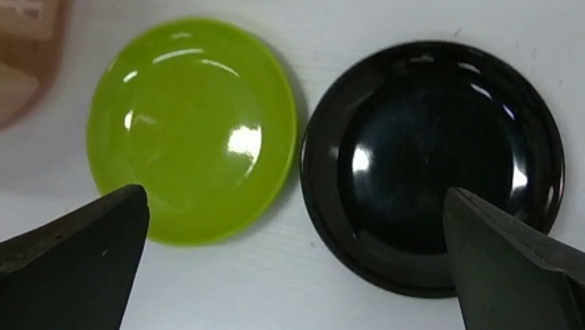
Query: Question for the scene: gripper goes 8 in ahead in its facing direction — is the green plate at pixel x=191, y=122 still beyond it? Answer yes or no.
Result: No
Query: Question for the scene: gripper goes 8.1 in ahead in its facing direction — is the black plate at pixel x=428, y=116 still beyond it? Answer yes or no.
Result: No
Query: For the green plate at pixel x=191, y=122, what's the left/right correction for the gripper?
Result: 7.7 cm to the left
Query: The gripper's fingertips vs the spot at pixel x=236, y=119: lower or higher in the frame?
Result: Lower
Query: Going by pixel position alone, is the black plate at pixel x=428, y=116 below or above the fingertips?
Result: Above
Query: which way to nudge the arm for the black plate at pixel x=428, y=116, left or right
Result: Right
